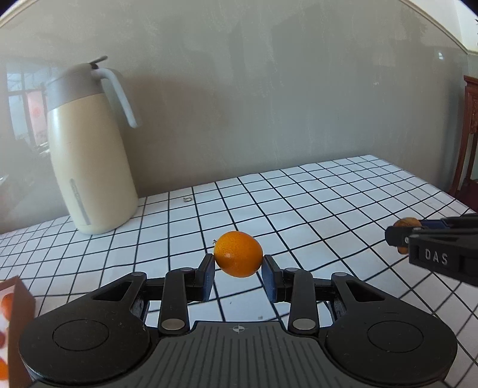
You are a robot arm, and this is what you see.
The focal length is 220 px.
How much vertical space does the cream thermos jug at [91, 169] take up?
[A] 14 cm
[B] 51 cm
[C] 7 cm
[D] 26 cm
D
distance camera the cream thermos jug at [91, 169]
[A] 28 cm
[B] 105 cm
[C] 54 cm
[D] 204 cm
A
